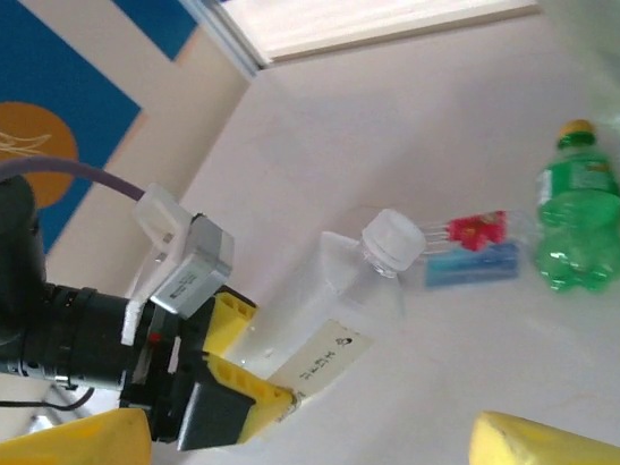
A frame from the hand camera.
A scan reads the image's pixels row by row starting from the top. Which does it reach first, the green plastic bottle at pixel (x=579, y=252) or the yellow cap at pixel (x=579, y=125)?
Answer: the yellow cap
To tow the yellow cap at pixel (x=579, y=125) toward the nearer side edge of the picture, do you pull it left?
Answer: no
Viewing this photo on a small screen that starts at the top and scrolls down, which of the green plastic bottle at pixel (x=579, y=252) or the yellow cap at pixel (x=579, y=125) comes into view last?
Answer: the green plastic bottle
